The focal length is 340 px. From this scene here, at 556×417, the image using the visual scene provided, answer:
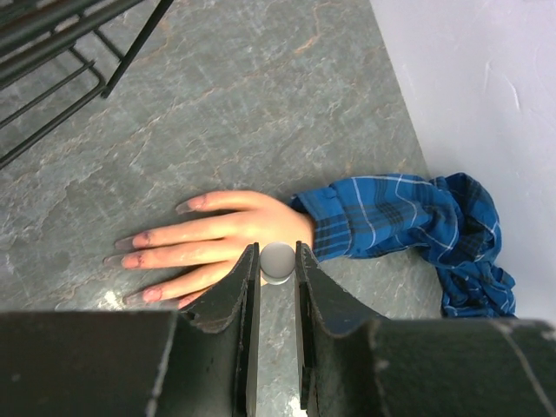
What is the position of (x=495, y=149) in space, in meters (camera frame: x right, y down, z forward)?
(0.398, -0.112, 0.633)

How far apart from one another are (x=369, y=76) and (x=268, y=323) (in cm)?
44.6

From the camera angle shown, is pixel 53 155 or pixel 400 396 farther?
pixel 53 155

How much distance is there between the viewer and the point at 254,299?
0.310 feet

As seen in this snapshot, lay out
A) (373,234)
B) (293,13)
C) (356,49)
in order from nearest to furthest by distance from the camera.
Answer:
(373,234), (293,13), (356,49)

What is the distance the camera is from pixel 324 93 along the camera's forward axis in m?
0.471

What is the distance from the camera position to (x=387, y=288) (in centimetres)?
48.8

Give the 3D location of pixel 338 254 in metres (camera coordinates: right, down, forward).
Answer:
(0.058, 0.047, 0.358)

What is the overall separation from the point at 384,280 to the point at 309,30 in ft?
1.211

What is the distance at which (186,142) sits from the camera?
304 millimetres

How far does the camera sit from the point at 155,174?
27.9 cm

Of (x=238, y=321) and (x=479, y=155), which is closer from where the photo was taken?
(x=238, y=321)

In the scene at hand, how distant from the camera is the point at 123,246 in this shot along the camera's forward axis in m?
0.250

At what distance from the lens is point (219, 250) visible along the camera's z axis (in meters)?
0.274

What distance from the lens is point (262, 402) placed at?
1.013 feet

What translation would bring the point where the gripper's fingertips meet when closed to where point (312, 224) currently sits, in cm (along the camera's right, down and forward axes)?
(3.0, -0.4, 18.5)

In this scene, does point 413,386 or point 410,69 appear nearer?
point 413,386

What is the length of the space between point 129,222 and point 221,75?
181 millimetres

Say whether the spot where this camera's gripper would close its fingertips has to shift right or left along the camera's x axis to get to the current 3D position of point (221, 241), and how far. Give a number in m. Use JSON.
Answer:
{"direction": "left", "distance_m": 0.048}

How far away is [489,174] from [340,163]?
1.227 ft

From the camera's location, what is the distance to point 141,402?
0.098 ft

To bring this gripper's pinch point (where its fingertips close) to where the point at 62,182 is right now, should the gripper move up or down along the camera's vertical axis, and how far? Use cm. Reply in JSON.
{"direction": "up", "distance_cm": 3.7}

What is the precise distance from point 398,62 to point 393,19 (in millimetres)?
81

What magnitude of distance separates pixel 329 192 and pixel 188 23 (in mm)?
219

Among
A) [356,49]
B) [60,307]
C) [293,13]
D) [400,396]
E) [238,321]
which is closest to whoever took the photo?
[400,396]

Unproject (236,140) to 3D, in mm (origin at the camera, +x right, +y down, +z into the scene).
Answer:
(-47, -70, 345)

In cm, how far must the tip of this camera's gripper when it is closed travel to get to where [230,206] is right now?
15.5
